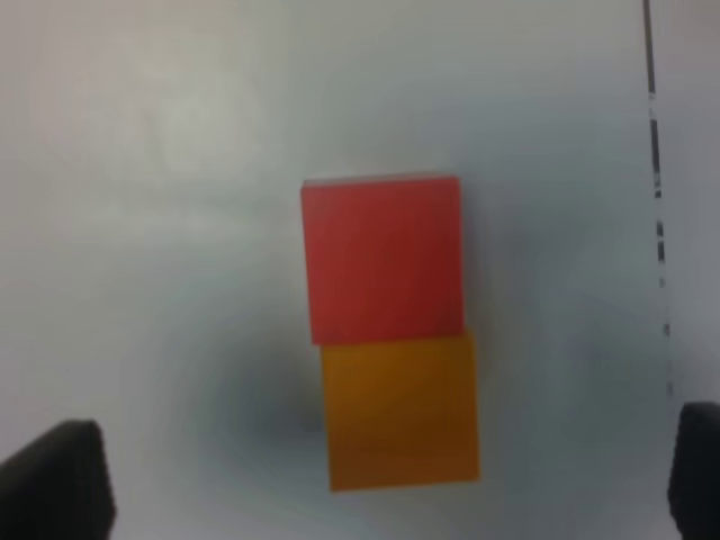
* **the square located at column 401, row 410 - width:** 0.04 m.
* **the red block real width:** 0.04 m.
* **distance the red block located at column 384, row 252 to the square located at column 401, row 410:** 0.04 m.
